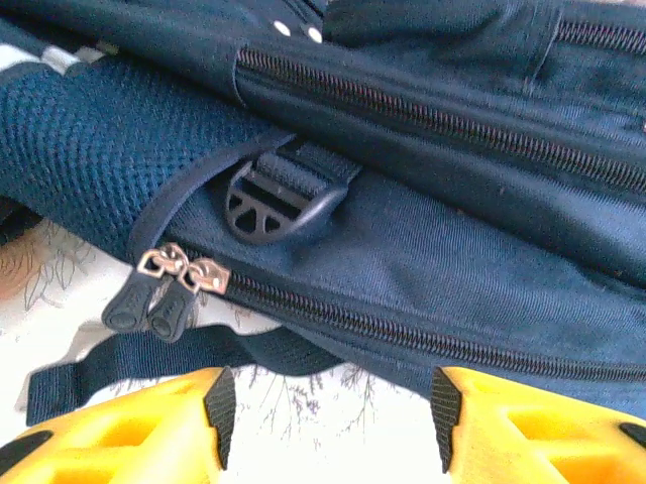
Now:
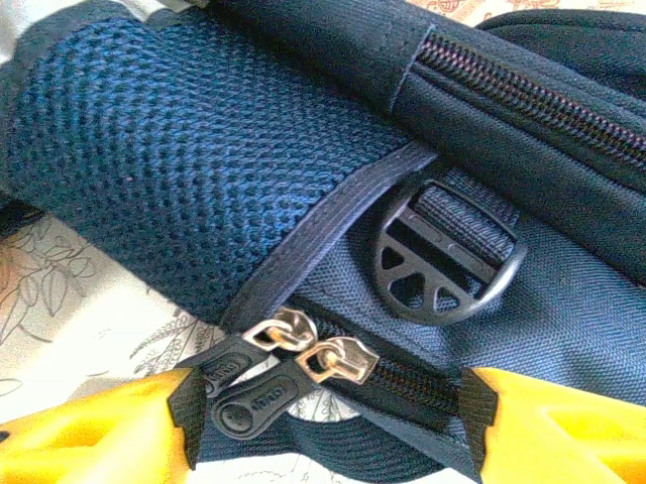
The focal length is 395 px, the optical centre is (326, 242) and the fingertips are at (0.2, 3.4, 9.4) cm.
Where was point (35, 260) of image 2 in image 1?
[51, 251]
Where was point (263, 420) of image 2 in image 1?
[175, 325]
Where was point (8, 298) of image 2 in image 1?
[32, 278]
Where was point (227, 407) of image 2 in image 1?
[153, 320]
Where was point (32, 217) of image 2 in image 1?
[35, 220]
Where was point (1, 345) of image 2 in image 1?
[28, 310]
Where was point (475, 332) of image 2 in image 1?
[311, 250]
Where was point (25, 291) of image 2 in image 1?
[44, 273]
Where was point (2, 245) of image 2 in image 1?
[26, 242]
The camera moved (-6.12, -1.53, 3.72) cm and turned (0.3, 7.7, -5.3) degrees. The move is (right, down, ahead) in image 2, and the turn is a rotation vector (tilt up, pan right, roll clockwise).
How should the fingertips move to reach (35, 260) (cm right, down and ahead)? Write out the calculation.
Same point in image 1: (51, 251)
Lens distortion: small
With the camera's turn undone = (51, 251) rotated by (-0.3, -7.7, 5.3) degrees = (-36, 223)
Shift in x = -36 - 35 = -71 px
Pixels from centre = -36 - 326 = -362 px
Depth = (focal length · move right - pixels from centre · move ahead) / shift = (395 · (-6.12) - (-362) · 3.72) / (-71) = (-2417.4 - (-1346.64)) / (-71) = -1070.76 / (-71) = 15.1 cm
Right of the camera ≈ -11.3 cm
Down from the camera ≈ 0.7 cm
Offset = (right, down, depth) - fingertips = (-11.3, 0.7, 15.1) - (0.2, 3.4, 9.4) = (-11.5, -2.7, 5.7) cm
Between the fingers? no
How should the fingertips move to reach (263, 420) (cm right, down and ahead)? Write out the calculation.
Same point in image 1: (175, 325)
Lens distortion: small
With the camera's turn undone = (175, 325) rotated by (-0.3, -7.7, 5.3) degrees = (102, 315)
Shift in x = 102 - 263 = -161 px
Pixels from centre = 102 - 326 = -224 px
Depth = (focal length · move right - pixels from centre · move ahead) / shift = (395 · (-6.12) - (-224) · 3.72) / (-161) = (-2417.4 - (-833.28)) / (-161) = -1584.12 / (-161) = 9.8 cm
Right of the camera = (x - centre x) · depth / focal length = (263 - 326) · 9.8 / 395 = -1.6 cm
Down from the camera = (y - centre y) · depth / focal length = (420 - 242) · 9.8 / 395 = 4.4 cm
Offset = (right, down, depth) - fingertips = (-1.6, 4.4, 9.8) - (0.2, 3.4, 9.4) = (-1.8, 1.0, 0.4) cm
Between the fingers? maybe
